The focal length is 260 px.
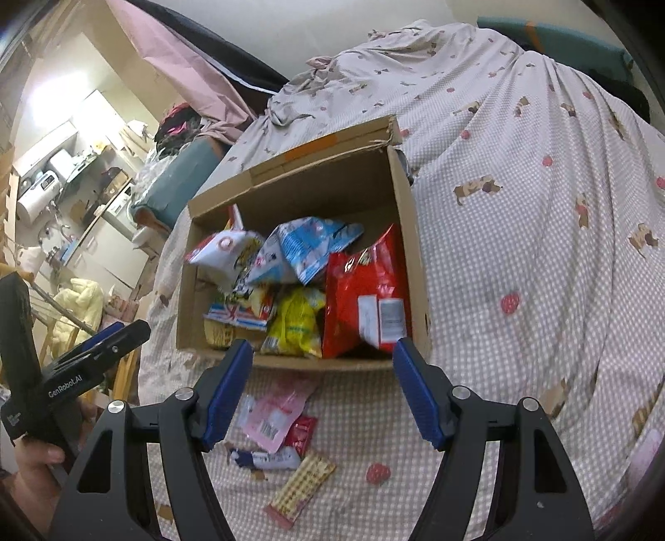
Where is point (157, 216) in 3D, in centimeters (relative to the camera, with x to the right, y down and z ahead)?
(-40.4, -14.6, 51.8)

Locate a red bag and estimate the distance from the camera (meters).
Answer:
[366,299], 0.193 meters

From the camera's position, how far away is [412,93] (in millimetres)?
527

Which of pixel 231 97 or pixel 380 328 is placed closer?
pixel 380 328

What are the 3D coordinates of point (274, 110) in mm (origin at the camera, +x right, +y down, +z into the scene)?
(-214, -727, 947)

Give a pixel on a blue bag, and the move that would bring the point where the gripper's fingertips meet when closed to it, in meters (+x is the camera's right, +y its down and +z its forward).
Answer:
(311, 246), offset (-0.013, -0.068, 0.135)

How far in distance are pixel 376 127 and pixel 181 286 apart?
36.5 centimetres

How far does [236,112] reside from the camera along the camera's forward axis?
92.1 centimetres

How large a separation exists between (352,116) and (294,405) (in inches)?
28.52

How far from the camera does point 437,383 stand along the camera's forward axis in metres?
0.080

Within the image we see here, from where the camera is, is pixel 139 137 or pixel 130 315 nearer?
pixel 130 315

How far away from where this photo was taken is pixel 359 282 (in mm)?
198

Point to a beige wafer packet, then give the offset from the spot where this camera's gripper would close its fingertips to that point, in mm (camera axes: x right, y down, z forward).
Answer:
(301, 487), offset (-22, 171, 60)

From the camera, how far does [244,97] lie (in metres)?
1.039

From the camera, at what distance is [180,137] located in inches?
31.68

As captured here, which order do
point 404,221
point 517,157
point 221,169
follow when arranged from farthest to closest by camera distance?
point 221,169, point 517,157, point 404,221

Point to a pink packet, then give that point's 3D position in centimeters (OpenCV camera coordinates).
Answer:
[276,410], at (-5.0, 14.4, 24.7)

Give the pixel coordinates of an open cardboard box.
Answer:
[409, 249]

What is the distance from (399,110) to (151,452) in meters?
0.849

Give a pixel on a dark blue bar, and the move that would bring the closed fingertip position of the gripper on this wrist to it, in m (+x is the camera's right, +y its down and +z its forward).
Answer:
(266,457), offset (-0.061, 0.155, 0.088)

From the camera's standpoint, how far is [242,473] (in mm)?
222

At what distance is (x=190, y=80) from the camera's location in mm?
754

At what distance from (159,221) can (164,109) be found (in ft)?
4.055
